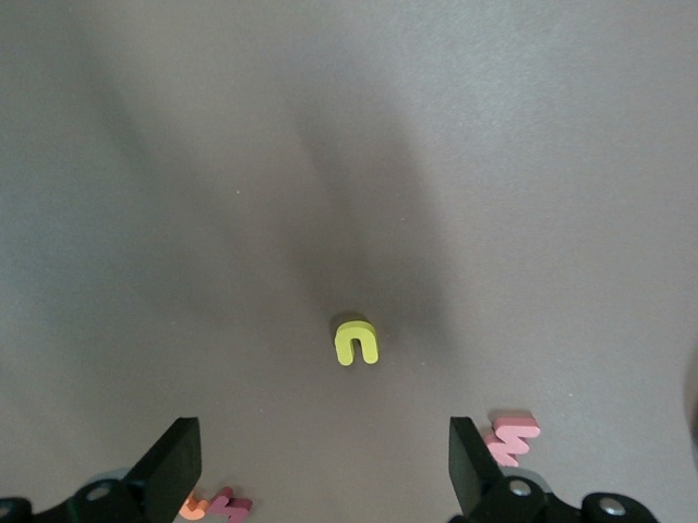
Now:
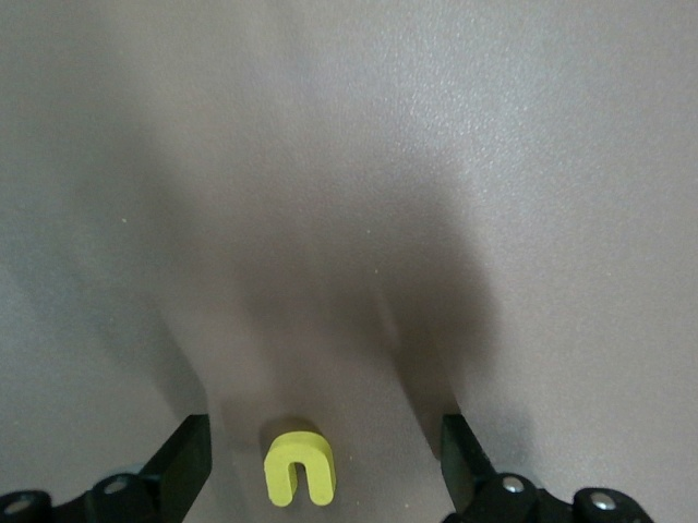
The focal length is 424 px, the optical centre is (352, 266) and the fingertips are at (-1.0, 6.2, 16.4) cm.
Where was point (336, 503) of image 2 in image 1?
[380, 362]
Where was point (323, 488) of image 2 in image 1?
[372, 353]
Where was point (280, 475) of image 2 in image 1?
[345, 346]
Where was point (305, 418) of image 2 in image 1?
[359, 313]
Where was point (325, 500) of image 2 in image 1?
[373, 360]
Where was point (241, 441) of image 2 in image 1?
[317, 329]
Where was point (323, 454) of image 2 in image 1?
[371, 333]
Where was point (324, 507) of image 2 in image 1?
[373, 364]
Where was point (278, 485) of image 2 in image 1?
[343, 352]
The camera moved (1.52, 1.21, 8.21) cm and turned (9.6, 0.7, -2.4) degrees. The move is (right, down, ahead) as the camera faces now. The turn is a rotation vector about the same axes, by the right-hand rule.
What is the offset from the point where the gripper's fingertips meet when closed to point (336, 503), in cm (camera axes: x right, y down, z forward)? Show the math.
Match in image 1: (380, 362)
Lens distortion: small
Without the rotation = (380, 362) rotated by (-9.6, -0.7, 2.4) degrees = (370, 441)
Parallax in y = 441 - 503 = -62 px
Pixels from centre = 441 - 266 = 175 px
Depth = (focal length * move down - pixels from centre * move ahead) / parallax = (424 * 1.21 - 175 * 8.21) / (-62) = (513.04 - 1436.75) / (-62) = -923.71 / (-62) = 14.9 cm
Right of the camera = (x - centre x) * depth / focal length = (336 - 352) * 14.9 / 424 = -0.6 cm
Down from the camera = (y - centre y) * depth / focal length = (503 - 266) * 14.9 / 424 = 8.3 cm
Offset = (right, down, depth) - fingertips = (-0.6, 8.3, 14.9) - (-1.0, 6.2, 16.4) = (0.4, 2.1, -1.5) cm
Between the fingers? no
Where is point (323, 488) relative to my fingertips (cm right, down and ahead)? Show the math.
Match in image 1: (372, 353)
Lens distortion: small
Without the rotation = (372, 353) rotated by (-9.6, -0.7, 2.4) degrees = (362, 431)
Parallax in y = 431 - 488 = -57 px
Pixels from centre = 431 - 266 = 165 px
Depth = (focal length * move down - pixels from centre * move ahead) / parallax = (424 * 1.21 - 165 * 8.21) / (-57) = (513.04 - 1354.65) / (-57) = -841.61 / (-57) = 14.8 cm
Right of the camera = (x - centre x) * depth / focal length = (323 - 352) * 14.8 / 424 = -1.0 cm
Down from the camera = (y - centre y) * depth / focal length = (488 - 266) * 14.8 / 424 = 7.7 cm
Offset = (right, down, depth) - fingertips = (-1.0, 7.7, 14.8) - (-1.0, 6.2, 16.4) = (0.0, 1.5, -1.6) cm
Between the fingers? maybe
